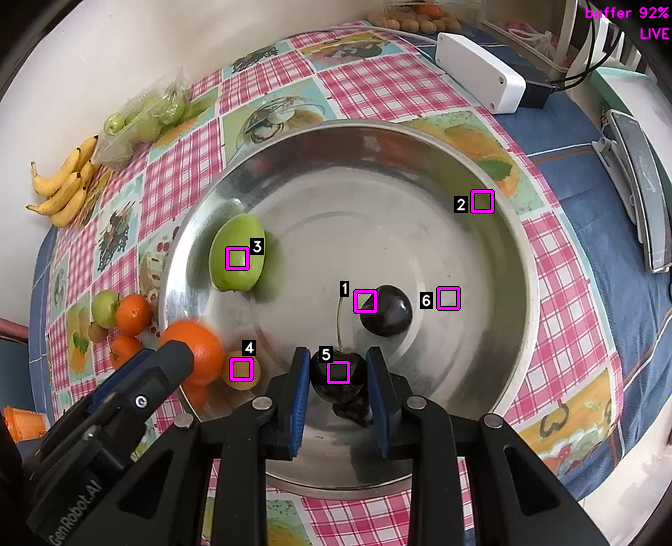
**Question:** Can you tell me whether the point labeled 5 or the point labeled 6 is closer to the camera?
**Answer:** point labeled 5

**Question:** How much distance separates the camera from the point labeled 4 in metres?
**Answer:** 0.143

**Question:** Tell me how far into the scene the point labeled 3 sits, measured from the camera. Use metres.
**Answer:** 0.147

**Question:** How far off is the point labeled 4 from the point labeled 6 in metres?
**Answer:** 0.132

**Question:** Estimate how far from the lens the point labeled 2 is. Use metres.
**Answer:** 0.127

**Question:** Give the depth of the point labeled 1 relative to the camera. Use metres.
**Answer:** 0.155

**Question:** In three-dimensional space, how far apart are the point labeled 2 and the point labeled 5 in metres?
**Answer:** 0.124

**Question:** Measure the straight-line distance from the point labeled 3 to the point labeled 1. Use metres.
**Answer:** 0.082

